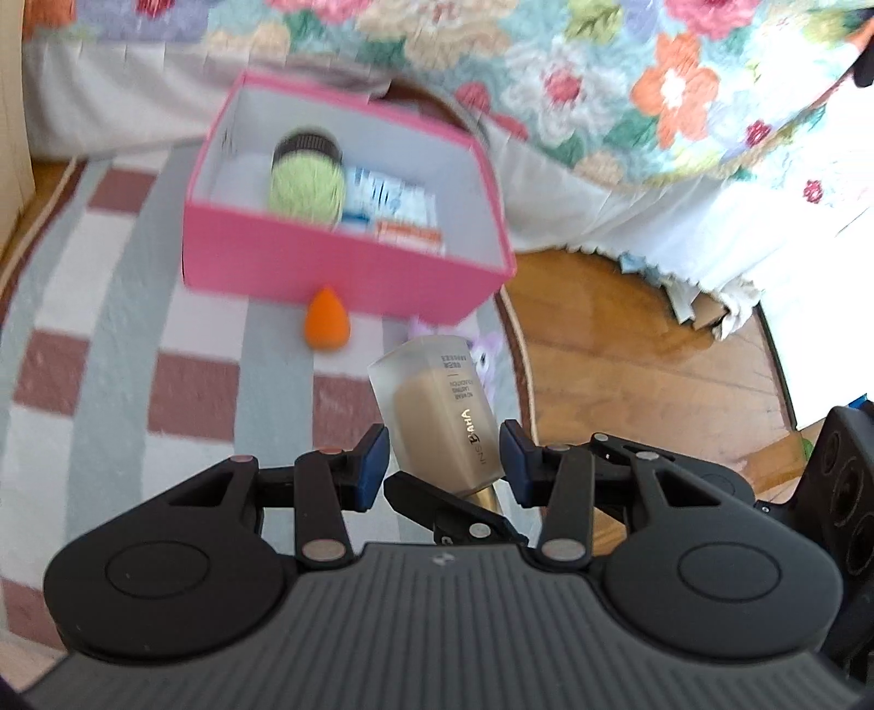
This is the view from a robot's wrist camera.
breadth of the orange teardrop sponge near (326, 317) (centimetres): 4
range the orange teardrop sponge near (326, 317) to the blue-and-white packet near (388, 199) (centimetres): 19
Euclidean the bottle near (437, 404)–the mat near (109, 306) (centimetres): 30
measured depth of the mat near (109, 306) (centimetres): 25
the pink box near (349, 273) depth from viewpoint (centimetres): 32
